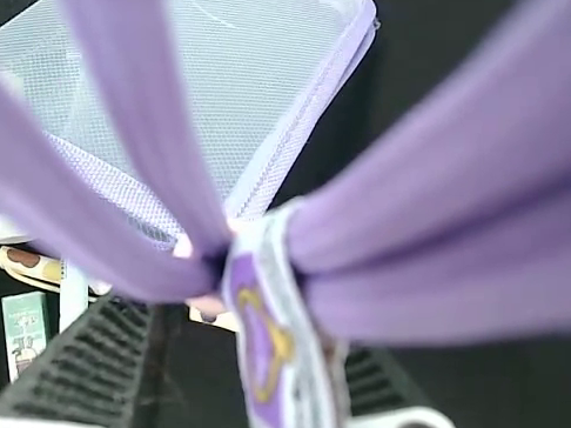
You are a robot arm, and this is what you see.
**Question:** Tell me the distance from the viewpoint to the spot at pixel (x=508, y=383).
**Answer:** The camera is 28.3 centimetres from the spot at pixel (x=508, y=383).

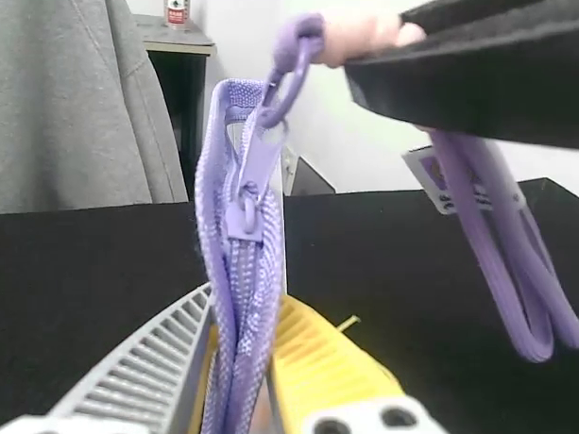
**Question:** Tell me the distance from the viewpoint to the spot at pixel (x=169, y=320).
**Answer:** The camera is 10.6 centimetres from the spot at pixel (x=169, y=320).

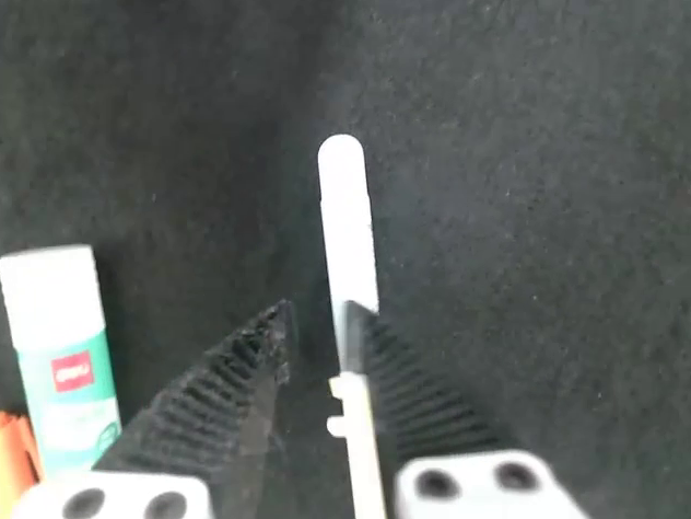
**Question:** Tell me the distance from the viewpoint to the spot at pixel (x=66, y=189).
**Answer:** The camera is 12.7 centimetres from the spot at pixel (x=66, y=189).

